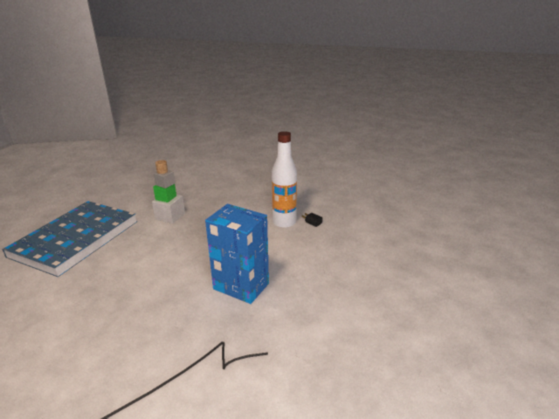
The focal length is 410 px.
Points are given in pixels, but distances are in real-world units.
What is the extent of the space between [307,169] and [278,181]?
0.369 metres

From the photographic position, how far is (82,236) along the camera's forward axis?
94.0 cm

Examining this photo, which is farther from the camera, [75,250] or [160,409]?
[75,250]

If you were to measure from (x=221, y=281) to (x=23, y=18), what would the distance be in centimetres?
116.5

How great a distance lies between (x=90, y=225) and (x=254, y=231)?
1.588ft

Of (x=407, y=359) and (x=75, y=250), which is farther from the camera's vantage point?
(x=75, y=250)

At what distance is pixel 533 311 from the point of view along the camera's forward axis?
760 mm

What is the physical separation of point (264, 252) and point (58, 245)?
47.9 centimetres

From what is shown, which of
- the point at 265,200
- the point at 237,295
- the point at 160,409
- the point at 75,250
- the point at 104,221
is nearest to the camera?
the point at 160,409

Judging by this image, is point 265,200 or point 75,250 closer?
point 75,250

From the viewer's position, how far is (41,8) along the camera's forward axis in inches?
51.79

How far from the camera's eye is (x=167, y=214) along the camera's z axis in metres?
1.022

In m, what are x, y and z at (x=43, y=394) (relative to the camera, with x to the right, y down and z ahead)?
(-0.354, 0.278, 0.616)

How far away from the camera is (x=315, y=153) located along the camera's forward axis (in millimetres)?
1424

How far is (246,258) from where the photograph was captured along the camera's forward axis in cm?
72.7

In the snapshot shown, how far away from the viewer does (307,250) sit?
93.1 centimetres

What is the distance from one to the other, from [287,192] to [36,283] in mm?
564

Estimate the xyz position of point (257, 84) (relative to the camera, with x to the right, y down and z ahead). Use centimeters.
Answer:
(-12.5, -70.1, 229.9)

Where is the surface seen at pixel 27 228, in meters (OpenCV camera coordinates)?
(-0.624, 0.047, 1.018)

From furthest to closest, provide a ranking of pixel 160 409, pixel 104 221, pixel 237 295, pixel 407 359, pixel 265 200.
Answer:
pixel 265 200, pixel 104 221, pixel 237 295, pixel 407 359, pixel 160 409

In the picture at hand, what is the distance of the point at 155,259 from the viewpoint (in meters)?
0.903

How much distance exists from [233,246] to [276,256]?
0.200 metres

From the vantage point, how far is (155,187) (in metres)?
1.004
